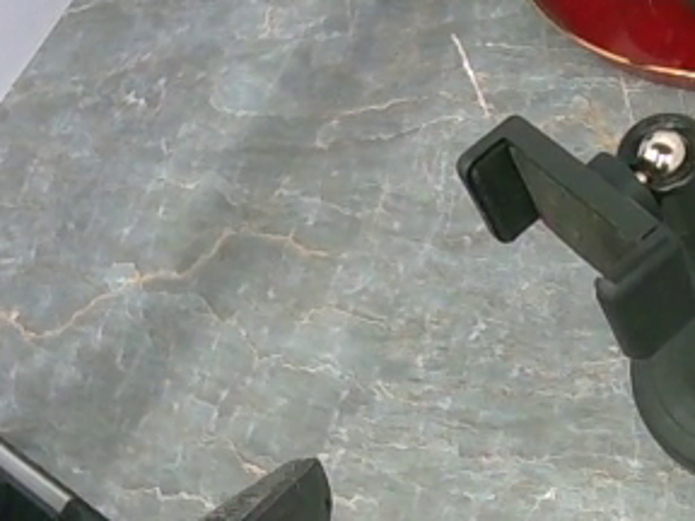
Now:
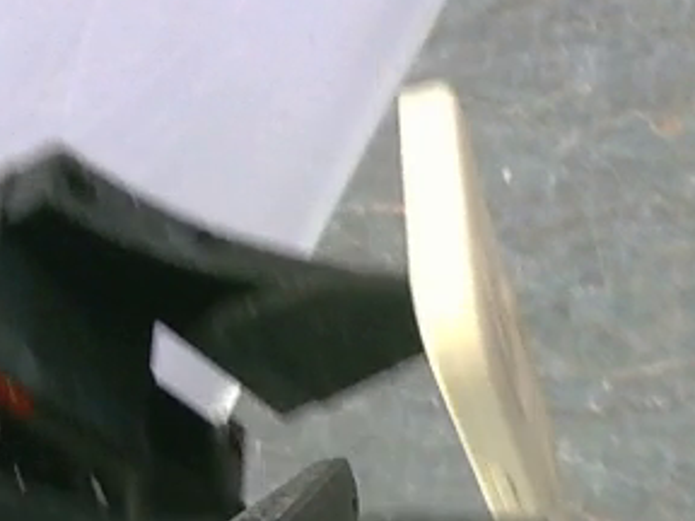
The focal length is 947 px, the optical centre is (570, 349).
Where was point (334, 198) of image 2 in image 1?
out of view
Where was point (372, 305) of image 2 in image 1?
moved
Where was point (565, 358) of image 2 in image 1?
[299, 99]
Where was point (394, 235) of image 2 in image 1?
out of view
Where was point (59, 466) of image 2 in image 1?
out of view
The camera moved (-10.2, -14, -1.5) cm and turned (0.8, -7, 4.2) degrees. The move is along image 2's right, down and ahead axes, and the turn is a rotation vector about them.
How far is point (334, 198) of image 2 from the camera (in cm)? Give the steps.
In image 1: out of view, so can't triangulate
Depth by eye: about 77.8 cm
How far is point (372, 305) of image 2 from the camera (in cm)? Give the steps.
In image 1: it moved, so can't triangulate
Depth by eye: about 25.1 cm
